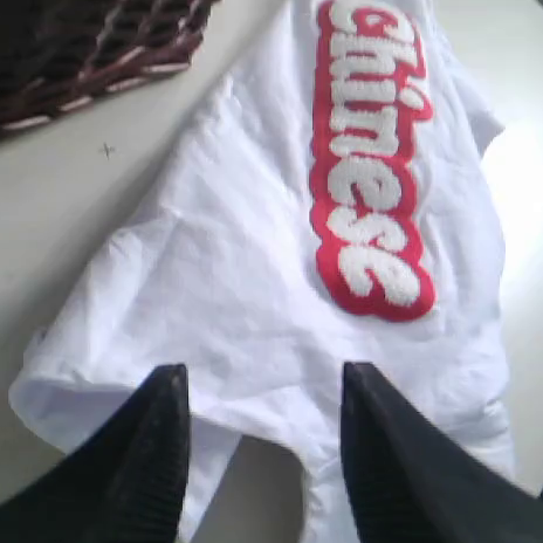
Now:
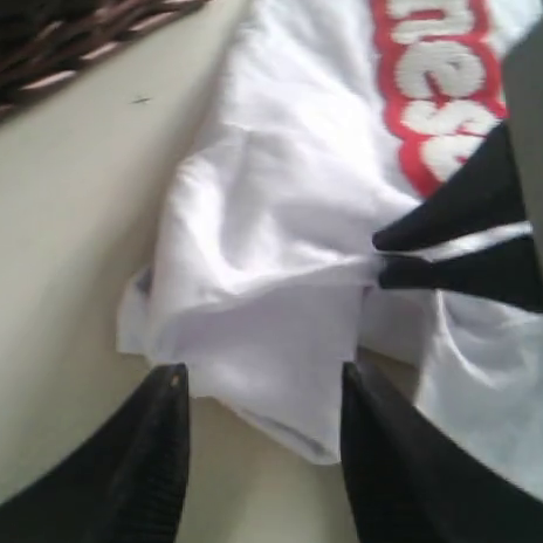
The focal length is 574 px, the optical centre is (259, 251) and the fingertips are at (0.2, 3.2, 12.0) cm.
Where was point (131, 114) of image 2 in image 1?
[95, 162]
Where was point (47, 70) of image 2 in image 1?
[27, 114]
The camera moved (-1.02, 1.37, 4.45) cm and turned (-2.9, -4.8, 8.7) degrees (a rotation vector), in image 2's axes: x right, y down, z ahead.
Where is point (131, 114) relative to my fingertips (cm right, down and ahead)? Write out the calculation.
Match in image 1: (95, 162)
Lens distortion: small
Without the rotation = (95, 162) rotated by (2.9, 4.8, -8.7) degrees = (131, 156)
Shift in y = 156 − 114 = 42 px
Pixels from centre = 156 − 251 = -95 px
Depth = (focal length × move down − pixels from centre × move ahead) / shift = (574 × 1.37 − (-95) × 4.45) / 42 = (786.38 − (-422.75)) / 42 = 1209.13 / 42 = 28.8 cm
Right of the camera = (x − centre x) × depth / focal length = (131 − 259) × 28.8 / 574 = -6.4 cm
Down from the camera = (y − centre y) × depth / focal length = (114 − 251) × 28.8 / 574 = -6.9 cm
Offset = (right, down, depth) − fingertips = (-6.4, -6.9, 28.8) − (0.2, 3.2, 12.0) = (-6.6, -10.1, 16.8) cm
Between the fingers? no
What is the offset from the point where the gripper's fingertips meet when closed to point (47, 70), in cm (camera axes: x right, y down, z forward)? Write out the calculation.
Match in image 1: (27, 114)
Lens distortion: small
Without the rotation = (27, 114) rotated by (2.9, 4.8, -8.7) degrees = (59, 120)
Shift in y = 120 − 70 = 50 px
Pixels from centre = 120 − 251 = -131 px
Depth = (focal length × move down − pixels from centre × move ahead) / shift = (574 × 1.37 − (-131) × 4.45) / 50 = (786.38 − (-582.95)) / 50 = 1369.33 / 50 = 27.4 cm
Right of the camera ≈ -10.0 cm
Down from the camera ≈ -8.5 cm
Offset = (right, down, depth) − fingertips = (-10.0, -8.5, 27.4) − (0.2, 3.2, 12.0) = (-10.2, -11.7, 15.4) cm
Between the fingers? no
